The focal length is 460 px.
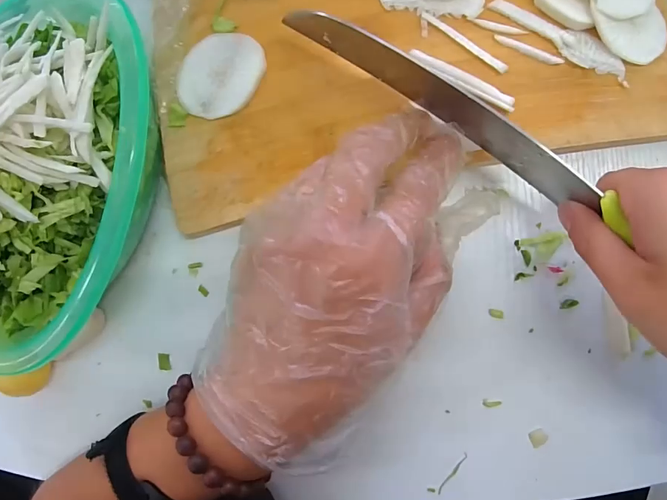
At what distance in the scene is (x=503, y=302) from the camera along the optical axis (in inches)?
8.88

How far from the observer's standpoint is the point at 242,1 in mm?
236

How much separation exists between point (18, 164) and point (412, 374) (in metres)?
0.233

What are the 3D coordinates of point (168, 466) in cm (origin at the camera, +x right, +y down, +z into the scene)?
(-8.5, 10.5, 19.8)

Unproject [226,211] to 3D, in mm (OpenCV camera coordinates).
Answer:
(-57, -21, 237)

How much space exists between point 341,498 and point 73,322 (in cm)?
18.1

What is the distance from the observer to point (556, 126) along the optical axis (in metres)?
0.204

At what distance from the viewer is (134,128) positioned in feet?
0.598

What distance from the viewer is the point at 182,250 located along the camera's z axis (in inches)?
10.18

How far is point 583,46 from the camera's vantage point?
0.198 m

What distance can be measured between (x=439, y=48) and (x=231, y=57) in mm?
112

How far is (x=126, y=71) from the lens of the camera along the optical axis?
7.24 inches

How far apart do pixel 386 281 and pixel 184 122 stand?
15.5 cm

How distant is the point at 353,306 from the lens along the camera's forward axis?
0.162 meters

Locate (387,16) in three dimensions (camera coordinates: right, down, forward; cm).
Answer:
(2.6, -12.6, 21.9)

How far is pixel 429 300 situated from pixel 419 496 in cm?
12.7

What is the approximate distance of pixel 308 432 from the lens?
0.564 feet

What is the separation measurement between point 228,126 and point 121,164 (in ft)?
0.233
